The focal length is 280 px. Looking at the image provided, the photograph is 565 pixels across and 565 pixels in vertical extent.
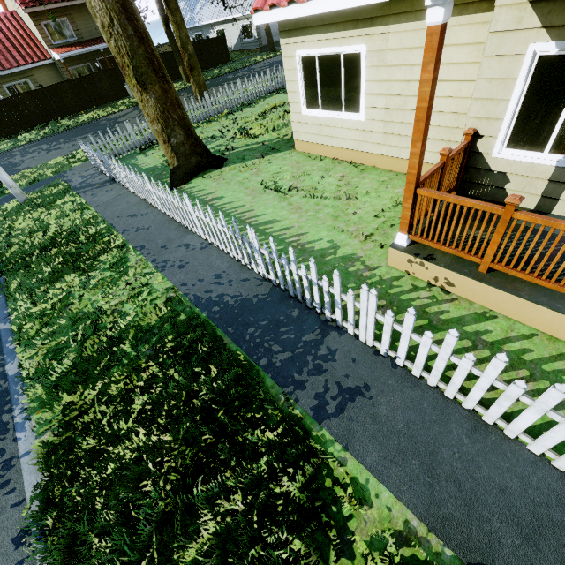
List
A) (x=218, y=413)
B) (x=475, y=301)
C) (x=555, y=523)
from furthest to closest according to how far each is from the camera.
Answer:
(x=475, y=301) → (x=218, y=413) → (x=555, y=523)

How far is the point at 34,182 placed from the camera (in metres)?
11.9

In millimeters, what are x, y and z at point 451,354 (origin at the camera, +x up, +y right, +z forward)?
(-716, 1683, 2812)

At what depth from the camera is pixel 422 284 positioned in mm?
4355

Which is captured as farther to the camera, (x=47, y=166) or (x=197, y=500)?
(x=47, y=166)

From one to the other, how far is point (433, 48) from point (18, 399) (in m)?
7.15

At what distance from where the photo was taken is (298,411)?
134 inches

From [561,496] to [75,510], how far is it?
4.81m

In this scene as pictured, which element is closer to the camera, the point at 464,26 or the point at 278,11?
the point at 464,26

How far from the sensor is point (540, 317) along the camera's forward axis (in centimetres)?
340

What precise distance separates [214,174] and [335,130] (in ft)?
12.5

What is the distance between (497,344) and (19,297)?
8.93 m

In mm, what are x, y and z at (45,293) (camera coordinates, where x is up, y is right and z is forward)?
(-240, -5159, 6148)

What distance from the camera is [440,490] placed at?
2672 mm

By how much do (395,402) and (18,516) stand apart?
179 inches

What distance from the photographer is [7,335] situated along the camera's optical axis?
5.53m

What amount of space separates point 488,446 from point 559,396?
102cm

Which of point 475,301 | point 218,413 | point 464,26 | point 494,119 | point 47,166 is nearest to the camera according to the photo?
point 218,413

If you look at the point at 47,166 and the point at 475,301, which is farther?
the point at 47,166

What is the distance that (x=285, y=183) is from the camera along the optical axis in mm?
7473

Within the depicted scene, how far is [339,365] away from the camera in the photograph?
12.2ft

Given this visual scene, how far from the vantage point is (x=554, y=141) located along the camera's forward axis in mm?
3908

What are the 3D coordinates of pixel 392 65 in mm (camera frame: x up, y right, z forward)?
(4264, 2163, 5559)
